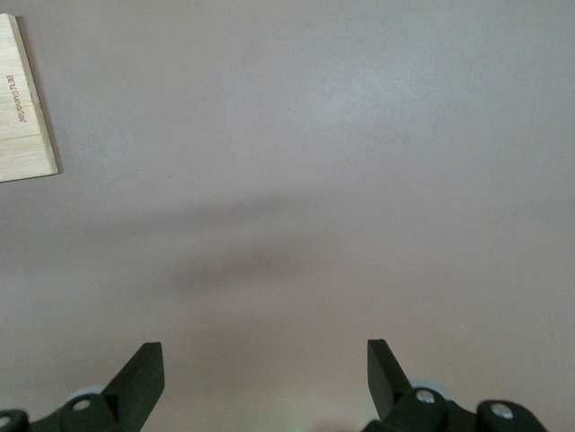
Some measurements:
I'd like to know which is nearer the camera: the point at 518,45 or the point at 9,224.
Answer: point at 518,45
Out of the point at 111,382 and the point at 429,152, which one is the farther away?
Answer: point at 429,152
For this image, determine the depth of the point at 281,220. I need it in centimetres. Digits only.
Answer: 57.2
Estimate depth: the point at 306,131. I need it in centimetres. Digits only.
Answer: 53.9
Depth of the point at 387,238 from the viewer (centimetres)? Digits only.
Answer: 56.9
